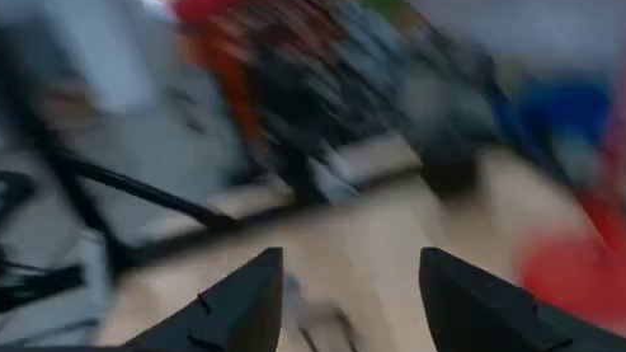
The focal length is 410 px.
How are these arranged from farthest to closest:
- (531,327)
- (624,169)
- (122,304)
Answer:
(122,304) → (624,169) → (531,327)

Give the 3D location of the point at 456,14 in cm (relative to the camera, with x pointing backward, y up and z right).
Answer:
(-24.7, 9.5, 8.5)

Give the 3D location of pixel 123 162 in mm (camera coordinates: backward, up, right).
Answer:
(-3395, 113, -1571)

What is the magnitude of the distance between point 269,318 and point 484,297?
0.140 feet

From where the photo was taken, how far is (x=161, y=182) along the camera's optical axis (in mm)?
2934

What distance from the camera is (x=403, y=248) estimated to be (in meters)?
0.566

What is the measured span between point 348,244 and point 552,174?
316 mm

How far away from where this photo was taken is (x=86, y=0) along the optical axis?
13.363 feet

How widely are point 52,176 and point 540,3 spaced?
0.672 metres

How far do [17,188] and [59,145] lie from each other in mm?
270

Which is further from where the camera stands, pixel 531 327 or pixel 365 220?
pixel 365 220

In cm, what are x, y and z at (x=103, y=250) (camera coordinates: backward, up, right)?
(-68.8, -12.8, -35.6)

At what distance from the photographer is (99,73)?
428.7cm

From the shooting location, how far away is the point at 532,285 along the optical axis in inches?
16.43

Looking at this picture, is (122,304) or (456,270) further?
(122,304)

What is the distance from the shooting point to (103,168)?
2.176 feet

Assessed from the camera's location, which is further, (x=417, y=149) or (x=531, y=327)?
(x=417, y=149)

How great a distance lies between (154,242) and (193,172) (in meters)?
2.195

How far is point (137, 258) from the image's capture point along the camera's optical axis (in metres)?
0.738

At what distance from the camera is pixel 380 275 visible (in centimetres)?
53.3

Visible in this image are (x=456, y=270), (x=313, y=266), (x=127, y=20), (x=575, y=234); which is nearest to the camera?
(x=456, y=270)

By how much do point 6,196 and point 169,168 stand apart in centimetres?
239.8

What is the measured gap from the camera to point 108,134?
4.198 metres
